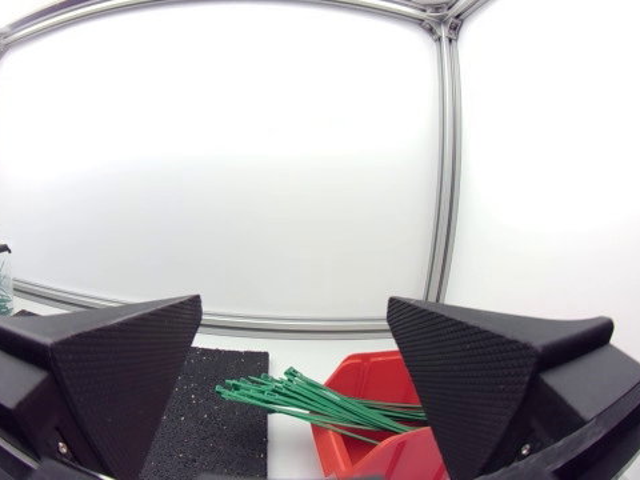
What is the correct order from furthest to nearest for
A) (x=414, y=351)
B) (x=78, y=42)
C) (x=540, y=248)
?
(x=78, y=42), (x=540, y=248), (x=414, y=351)

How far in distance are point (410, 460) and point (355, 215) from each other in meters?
0.492

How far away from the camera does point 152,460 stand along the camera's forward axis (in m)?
0.231

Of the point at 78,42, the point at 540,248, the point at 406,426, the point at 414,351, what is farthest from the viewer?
the point at 78,42

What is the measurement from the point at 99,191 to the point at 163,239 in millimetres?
199

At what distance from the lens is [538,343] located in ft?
0.135

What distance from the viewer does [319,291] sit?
0.655 metres

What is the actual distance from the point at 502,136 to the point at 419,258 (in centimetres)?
32.9

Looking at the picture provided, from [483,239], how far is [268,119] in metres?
0.489

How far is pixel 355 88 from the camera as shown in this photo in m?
0.588

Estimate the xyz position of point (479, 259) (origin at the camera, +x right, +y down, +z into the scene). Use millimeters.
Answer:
(313, 41, 537)

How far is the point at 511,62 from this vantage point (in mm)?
394

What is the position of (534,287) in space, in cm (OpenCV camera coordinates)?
(33.7, 7.8, 38.5)

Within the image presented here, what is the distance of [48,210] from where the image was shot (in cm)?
53.0

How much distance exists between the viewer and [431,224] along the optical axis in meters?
0.664

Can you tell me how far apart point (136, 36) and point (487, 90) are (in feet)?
2.556

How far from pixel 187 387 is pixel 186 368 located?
0.168ft

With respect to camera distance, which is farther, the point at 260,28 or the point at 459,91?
the point at 459,91

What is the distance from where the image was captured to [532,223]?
395 millimetres

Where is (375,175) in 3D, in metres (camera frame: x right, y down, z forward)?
(0.119, -0.136, 0.628)

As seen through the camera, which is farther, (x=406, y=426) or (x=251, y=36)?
(x=251, y=36)

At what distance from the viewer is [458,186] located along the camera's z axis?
608 mm

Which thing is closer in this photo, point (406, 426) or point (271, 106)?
point (406, 426)
